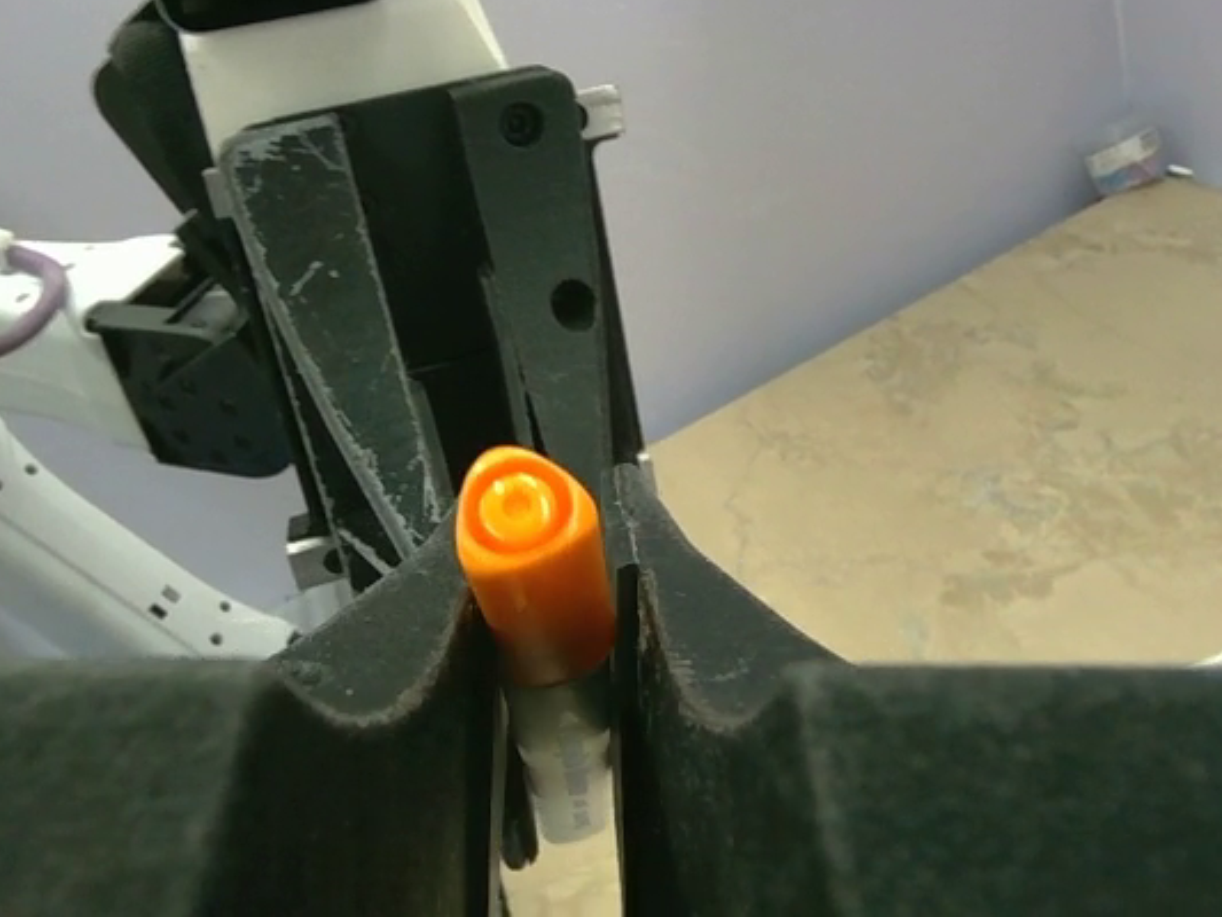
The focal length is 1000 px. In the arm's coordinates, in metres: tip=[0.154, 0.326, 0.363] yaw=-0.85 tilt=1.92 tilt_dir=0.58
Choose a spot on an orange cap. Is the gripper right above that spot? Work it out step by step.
Orange cap: at (526, 510)
Spot straight below the gripper: below the image
Gap right in the image ≈ 0.009 m
Gap up in the image ≈ -0.047 m, after correcting for the viewing angle (in raw pixels, the point is above the landing spot)
Image right, in the arm's axes = (cos(yaw), sin(yaw)) = (cos(-0.85), sin(-0.85)) = (0.660, -0.751)
Image up, in the arm's axes = (-sin(yaw), cos(yaw)) = (0.751, 0.660)
Move = gap right × image right + gap up × image up = 0.009 × (0.660, -0.751) + (-0.047) × (0.751, 0.660) = (-0.029, -0.038) m
Target = tip + move = (0.154, 0.326) + (-0.029, -0.038) = (0.125, 0.288) m
Distance to move = √((-0.029)² + (-0.038)²) = 0.048 m
Lined up (within 0.02 m)? 0.048 ≥ 0.02, so no
